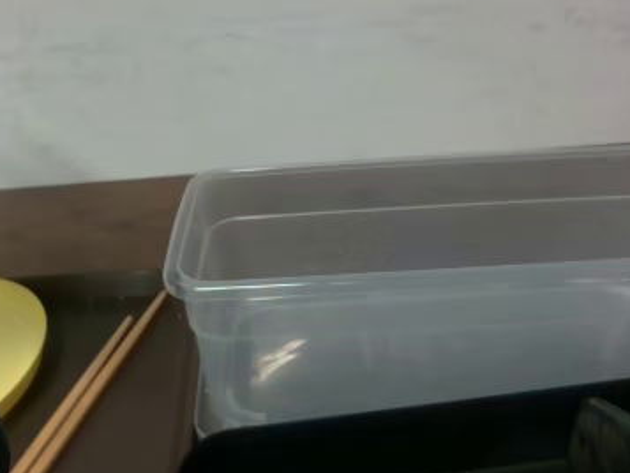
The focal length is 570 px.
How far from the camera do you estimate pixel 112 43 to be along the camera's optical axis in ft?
1.729

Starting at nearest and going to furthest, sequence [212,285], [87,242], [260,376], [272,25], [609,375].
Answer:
[212,285], [260,376], [609,375], [87,242], [272,25]

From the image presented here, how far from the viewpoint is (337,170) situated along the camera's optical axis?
344 mm

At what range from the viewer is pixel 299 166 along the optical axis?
0.342 metres

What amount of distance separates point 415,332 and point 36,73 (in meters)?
0.457

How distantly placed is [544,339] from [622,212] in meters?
0.137

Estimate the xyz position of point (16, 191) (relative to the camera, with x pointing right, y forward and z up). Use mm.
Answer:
(-315, 583, 48)

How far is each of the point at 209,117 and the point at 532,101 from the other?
0.327 m

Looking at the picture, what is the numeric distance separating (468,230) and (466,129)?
263 mm

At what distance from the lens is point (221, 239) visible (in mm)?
345

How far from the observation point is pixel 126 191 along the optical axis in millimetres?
572

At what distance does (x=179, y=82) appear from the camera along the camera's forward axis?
551 millimetres

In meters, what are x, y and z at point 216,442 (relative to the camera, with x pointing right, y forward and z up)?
(-0.043, 0.246, -0.090)

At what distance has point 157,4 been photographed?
515 mm

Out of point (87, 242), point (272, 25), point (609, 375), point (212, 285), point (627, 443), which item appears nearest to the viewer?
point (627, 443)

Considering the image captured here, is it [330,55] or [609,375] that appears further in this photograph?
[330,55]

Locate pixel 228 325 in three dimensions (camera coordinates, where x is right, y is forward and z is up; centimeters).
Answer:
(-4.1, 26.4, -4.1)

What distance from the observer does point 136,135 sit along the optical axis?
1.882ft

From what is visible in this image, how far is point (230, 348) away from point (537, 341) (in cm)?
14.8

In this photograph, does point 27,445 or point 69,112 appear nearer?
point 27,445

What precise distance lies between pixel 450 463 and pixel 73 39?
18.94 inches

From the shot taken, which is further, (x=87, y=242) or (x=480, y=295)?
(x=87, y=242)

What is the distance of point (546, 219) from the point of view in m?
0.370
